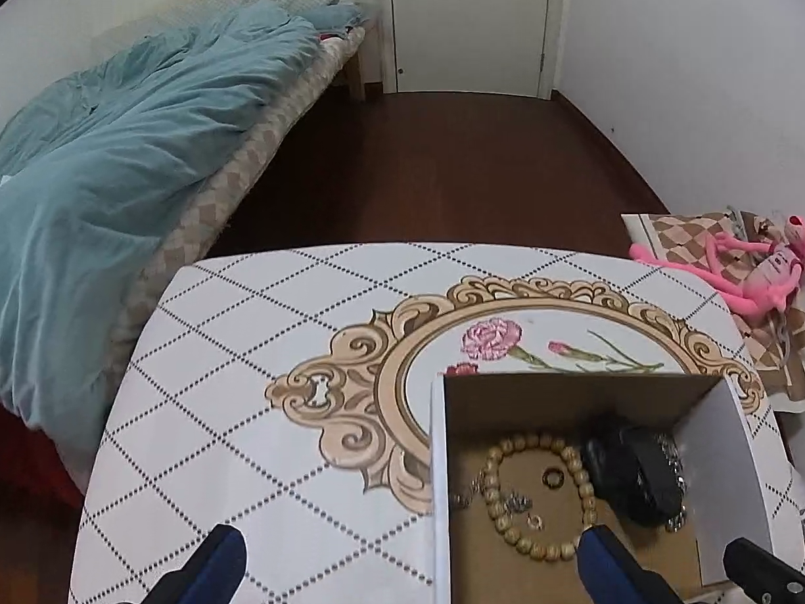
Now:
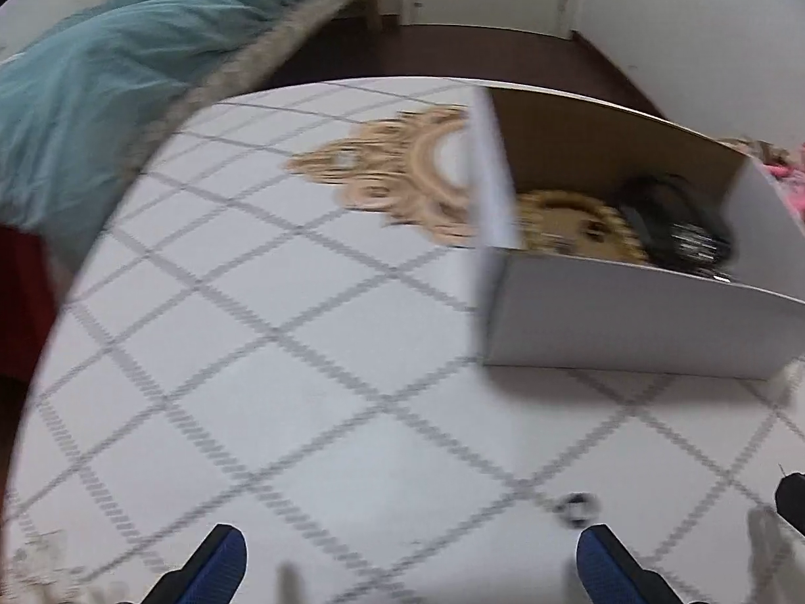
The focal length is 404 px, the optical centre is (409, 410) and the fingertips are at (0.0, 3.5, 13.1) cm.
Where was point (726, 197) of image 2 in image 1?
[690, 418]
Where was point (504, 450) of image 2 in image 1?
out of view
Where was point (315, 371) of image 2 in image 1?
out of view
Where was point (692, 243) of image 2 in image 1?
[646, 489]
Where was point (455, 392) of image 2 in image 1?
out of view
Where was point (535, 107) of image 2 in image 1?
[485, 384]
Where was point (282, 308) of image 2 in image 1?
[279, 574]
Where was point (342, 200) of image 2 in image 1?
[321, 451]
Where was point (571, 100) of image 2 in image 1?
[518, 375]
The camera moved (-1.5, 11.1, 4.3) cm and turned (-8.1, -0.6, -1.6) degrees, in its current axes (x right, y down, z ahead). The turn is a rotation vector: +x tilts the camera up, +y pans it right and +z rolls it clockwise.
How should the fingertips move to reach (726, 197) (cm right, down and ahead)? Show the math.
Match in image 1: (690, 418)
Lens distortion: too large to triangulate
Depth ≈ 17.0 cm
Right of the camera ≈ 20.2 cm
Down from the camera ≈ -13.6 cm
From the fingertips = (right, down, depth) − fingertips = (20.2, -13.6, 17.0) − (0.0, 3.5, 13.1) = (20.2, -17.1, 3.9) cm
Between the fingers? no
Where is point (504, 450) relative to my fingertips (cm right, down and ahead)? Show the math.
Match in image 1: out of view, so can't triangulate
Depth ≈ 15.5 cm
Right of the camera = (x − centre x) × depth ÷ focal length = (504 − 409) × 15.5 ÷ 404 = 3.6 cm
Down from the camera = (y − centre y) × depth ÷ focal length = (450 − 410) × 15.5 ÷ 404 = 1.5 cm
From the fingertips = (right, down, depth) − fingertips = (3.6, 1.5, 15.5) − (0.0, 3.5, 13.1) = (3.6, -2.0, 2.4) cm
Between the fingers? no
